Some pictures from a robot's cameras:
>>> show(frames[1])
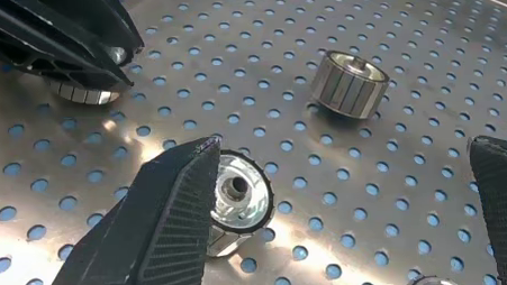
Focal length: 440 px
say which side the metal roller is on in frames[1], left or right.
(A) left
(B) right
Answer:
B
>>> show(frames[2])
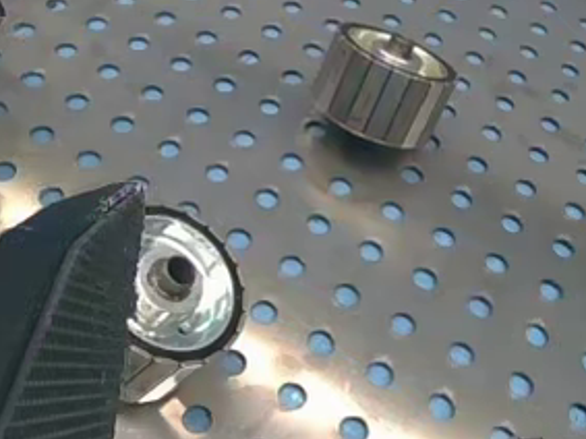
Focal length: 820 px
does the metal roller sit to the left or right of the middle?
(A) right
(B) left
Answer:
A
